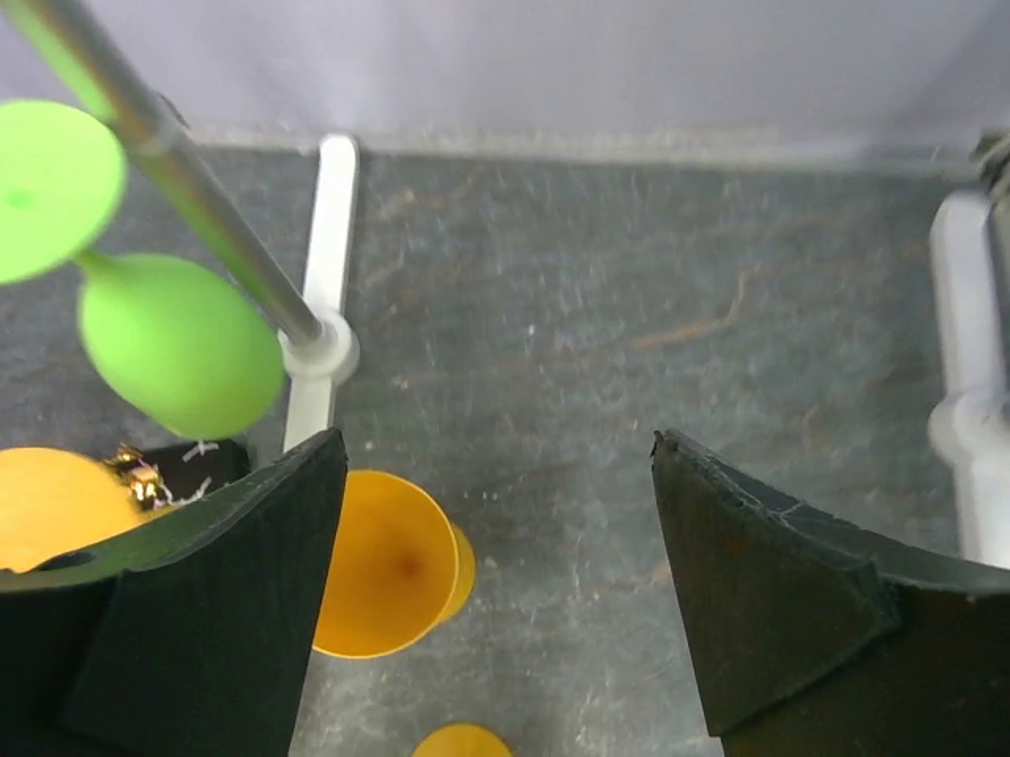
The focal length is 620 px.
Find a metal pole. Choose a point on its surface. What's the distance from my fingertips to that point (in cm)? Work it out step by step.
Where the fingertips would meet: pixel (497, 450), depth ≈ 14.9 cm
Metal pole: pixel (65, 32), depth ≈ 18.6 cm
Ahead = object depth - fingertip depth = 18.6 - 14.9 = 3.7 cm
Right of the fingertips ≈ -13.2 cm
Down from the fingertips ≈ -12.3 cm
Straight-line distance = √(ahead² + right² + down²) = √(3.7² + (-13.2)² + (-12.3)²) = 18.4 cm
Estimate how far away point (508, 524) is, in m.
0.435
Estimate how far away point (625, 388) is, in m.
0.464
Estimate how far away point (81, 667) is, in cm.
5.8
